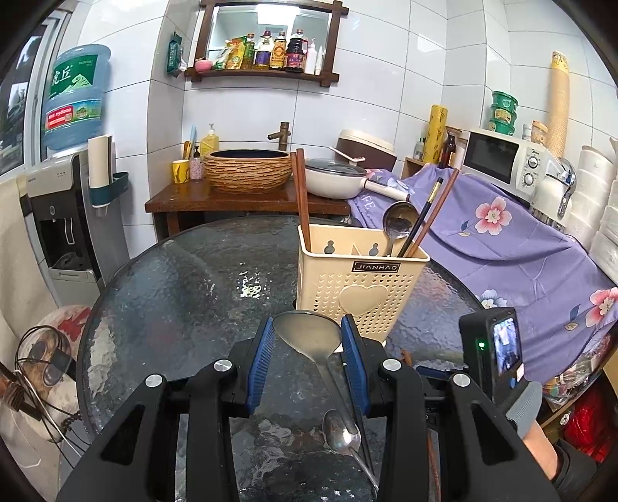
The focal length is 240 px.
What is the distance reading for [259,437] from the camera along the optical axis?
19.4 centimetres

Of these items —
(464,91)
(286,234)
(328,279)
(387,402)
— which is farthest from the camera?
(464,91)

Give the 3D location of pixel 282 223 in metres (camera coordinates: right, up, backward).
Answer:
(-0.075, 0.105, -0.666)

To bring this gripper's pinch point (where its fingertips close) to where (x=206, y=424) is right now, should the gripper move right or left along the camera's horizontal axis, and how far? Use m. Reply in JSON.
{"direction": "left", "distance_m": 0.028}

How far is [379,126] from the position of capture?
1.15 m

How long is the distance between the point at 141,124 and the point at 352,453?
42.09 inches

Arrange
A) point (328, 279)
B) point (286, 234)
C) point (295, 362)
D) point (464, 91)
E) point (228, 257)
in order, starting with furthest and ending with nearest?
point (464, 91) → point (286, 234) → point (228, 257) → point (295, 362) → point (328, 279)

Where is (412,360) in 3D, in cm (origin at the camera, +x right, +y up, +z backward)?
(15.3, -14.9, -30.4)

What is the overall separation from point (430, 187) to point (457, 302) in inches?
30.25

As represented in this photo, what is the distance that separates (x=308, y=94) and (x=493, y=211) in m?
1.03

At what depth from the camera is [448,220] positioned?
831 millimetres

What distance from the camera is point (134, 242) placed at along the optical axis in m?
0.85

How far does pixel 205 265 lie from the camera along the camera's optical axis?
0.45 metres

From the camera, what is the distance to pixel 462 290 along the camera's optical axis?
47.5 centimetres

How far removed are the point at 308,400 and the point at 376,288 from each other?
153 millimetres

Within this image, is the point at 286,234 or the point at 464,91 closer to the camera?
the point at 286,234

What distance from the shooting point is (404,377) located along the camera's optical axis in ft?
0.23

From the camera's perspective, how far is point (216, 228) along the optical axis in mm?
597

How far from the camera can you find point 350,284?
243 mm

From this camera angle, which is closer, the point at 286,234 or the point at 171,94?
the point at 286,234

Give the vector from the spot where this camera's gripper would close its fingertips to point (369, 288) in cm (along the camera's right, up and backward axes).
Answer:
(6.5, 0.4, -11.7)

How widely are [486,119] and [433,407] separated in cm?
138.6

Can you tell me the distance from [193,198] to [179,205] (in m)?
0.06

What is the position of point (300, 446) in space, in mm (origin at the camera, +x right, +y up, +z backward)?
(-9, -195, -191)

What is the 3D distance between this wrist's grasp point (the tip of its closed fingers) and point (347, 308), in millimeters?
139

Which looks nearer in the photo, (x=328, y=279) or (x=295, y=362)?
(x=328, y=279)

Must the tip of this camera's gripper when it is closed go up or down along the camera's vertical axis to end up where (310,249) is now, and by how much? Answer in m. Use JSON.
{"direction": "up", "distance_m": 0.046}
